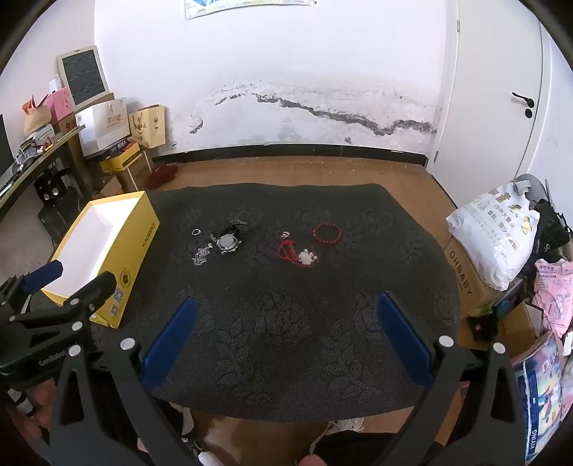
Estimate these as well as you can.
Question: depth from camera for the cardboard box at column 462, row 265
Roughly is fine.
Answer: Around 0.7 m

Question: depth from camera for the point at column 423, row 157
Roughly is fine.
Answer: Around 1.6 m

Question: depth from camera for the point at column 163, row 186
Roughly is fine.
Answer: Around 1.5 m

Question: depth from camera for the point at column 334, row 93
Roughly is fine.
Answer: Around 1.4 m

Question: depth from camera for the point at column 385, row 310
Roughly is fine.
Answer: Around 0.1 m

Question: depth from camera for the point at column 369, row 264
Roughly is fine.
Answer: Around 0.4 m

Question: Find the distance between the point at column 350, row 182 and the camera. Roughly is fine.
Answer: Around 1.5 m

